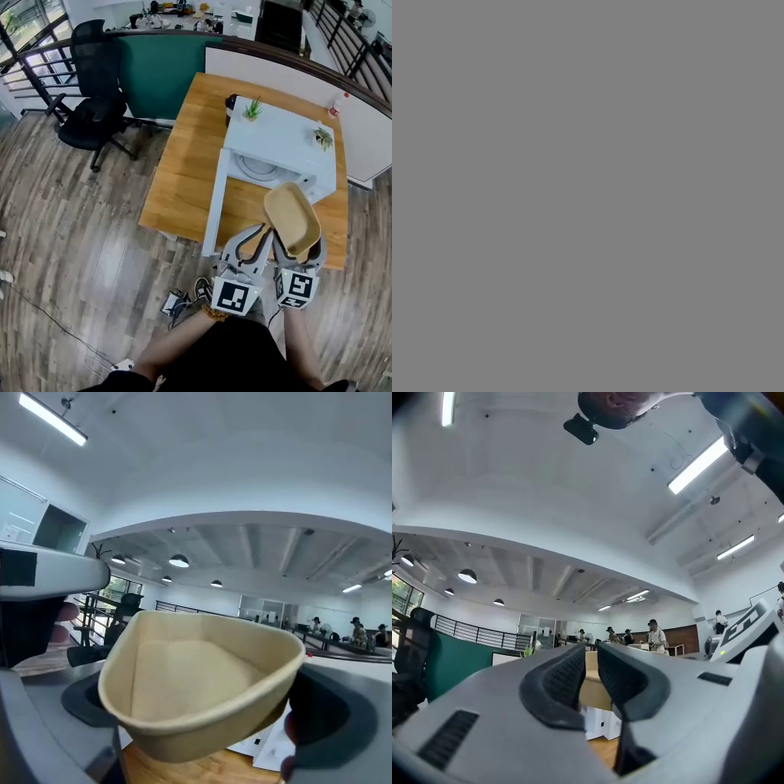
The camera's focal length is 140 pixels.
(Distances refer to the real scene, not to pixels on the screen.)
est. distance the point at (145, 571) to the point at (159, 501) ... 4.56 m
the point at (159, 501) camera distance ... 1.88 m
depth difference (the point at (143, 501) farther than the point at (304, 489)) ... 1.03 m
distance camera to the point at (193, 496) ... 1.61 m
